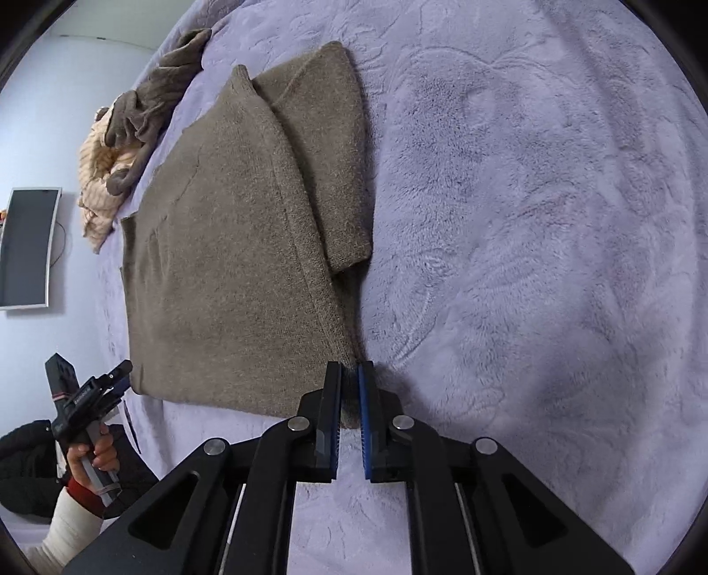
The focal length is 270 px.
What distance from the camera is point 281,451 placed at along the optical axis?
0.218ft

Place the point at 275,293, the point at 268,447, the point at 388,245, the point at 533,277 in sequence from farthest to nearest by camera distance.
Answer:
1. the point at 275,293
2. the point at 388,245
3. the point at 533,277
4. the point at 268,447

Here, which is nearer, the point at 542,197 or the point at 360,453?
the point at 542,197

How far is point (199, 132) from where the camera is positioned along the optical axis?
0.202 m

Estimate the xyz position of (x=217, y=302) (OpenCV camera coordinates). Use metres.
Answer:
(-0.096, 0.001, 0.184)

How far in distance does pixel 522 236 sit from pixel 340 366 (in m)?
0.095

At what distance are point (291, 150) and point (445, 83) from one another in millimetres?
93

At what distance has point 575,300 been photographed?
7.9 centimetres

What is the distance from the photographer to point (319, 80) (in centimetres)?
13.0

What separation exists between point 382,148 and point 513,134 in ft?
0.218

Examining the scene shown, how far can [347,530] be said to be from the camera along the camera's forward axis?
4.98 inches

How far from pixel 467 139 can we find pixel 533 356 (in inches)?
3.79

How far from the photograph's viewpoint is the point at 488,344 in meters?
0.100

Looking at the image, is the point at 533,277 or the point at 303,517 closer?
the point at 533,277

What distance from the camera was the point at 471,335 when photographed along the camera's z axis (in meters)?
0.104

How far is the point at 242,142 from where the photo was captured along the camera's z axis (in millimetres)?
155

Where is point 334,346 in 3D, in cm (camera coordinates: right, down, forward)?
(-0.7, 2.2, 13.2)

